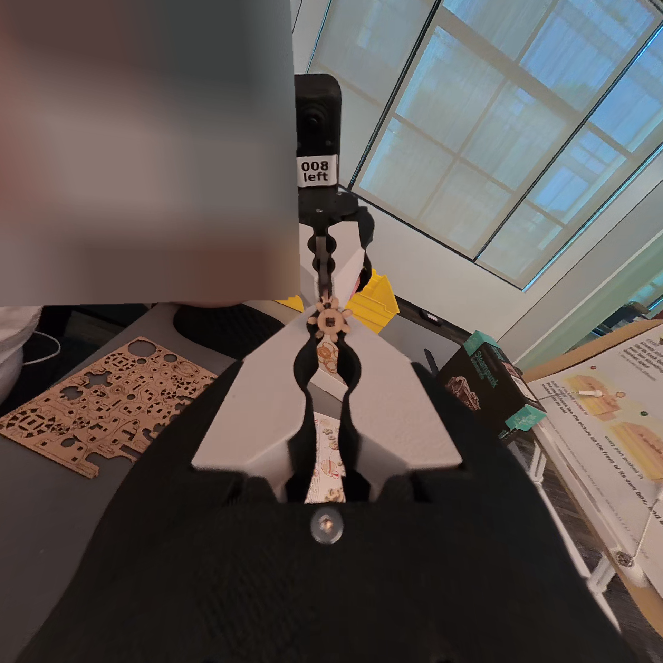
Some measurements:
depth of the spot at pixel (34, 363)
~0.402 m
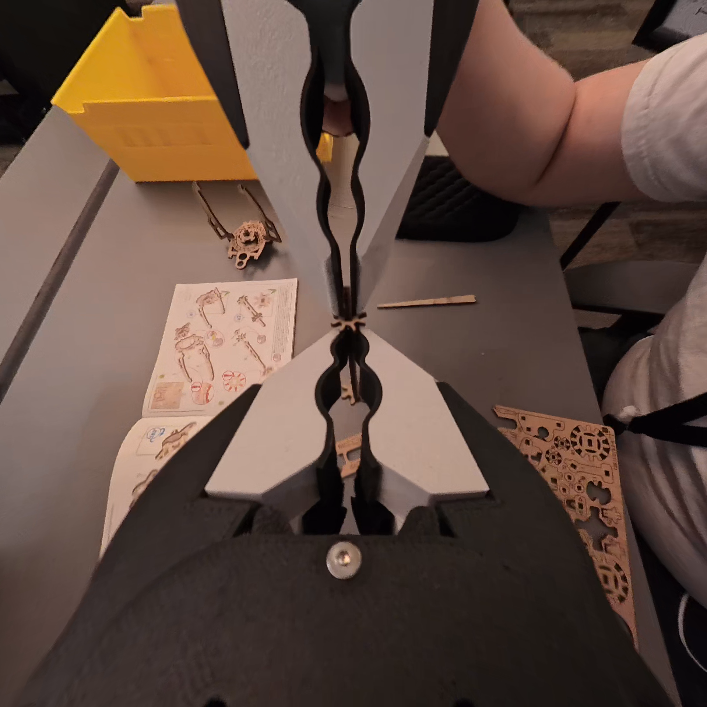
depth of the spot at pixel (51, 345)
~0.321 m
